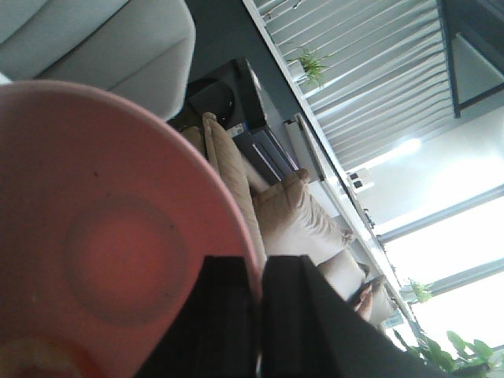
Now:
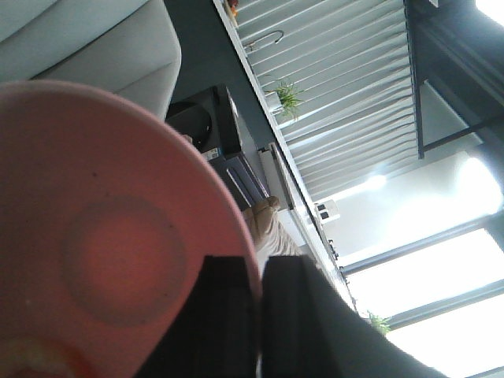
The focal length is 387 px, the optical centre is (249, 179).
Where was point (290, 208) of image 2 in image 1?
[321, 179]
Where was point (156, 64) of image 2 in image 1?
[169, 41]
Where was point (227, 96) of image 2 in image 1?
[248, 69]
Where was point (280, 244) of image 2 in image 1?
[313, 216]
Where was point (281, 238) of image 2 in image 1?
[314, 210]
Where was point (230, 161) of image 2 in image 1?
[256, 135]
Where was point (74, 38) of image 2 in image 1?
[84, 22]
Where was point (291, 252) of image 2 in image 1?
[325, 224]
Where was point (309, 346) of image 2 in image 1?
on the gripper
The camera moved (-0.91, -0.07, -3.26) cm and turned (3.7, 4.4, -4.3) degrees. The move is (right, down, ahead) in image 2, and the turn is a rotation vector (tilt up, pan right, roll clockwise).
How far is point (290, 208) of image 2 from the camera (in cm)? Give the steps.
In image 1: (321, 179)
Lens distortion: small
Corrected for the turn = (321, 179) rotated by (-3.7, -4.4, 4.3) degrees = (290, 208)
Disparity in x = 290 − 290 = 0 px, too small to triangulate
Estimated depth ≈ 228.3 cm
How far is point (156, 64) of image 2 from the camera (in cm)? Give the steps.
In image 1: (169, 41)
Lens distortion: small
Corrected for the turn = (169, 41) rotated by (-3.7, -4.4, 4.3) degrees = (149, 60)
Disparity in x = 149 − 156 = -7 px, too small to triangulate
Estimated depth ≈ 101.7 cm
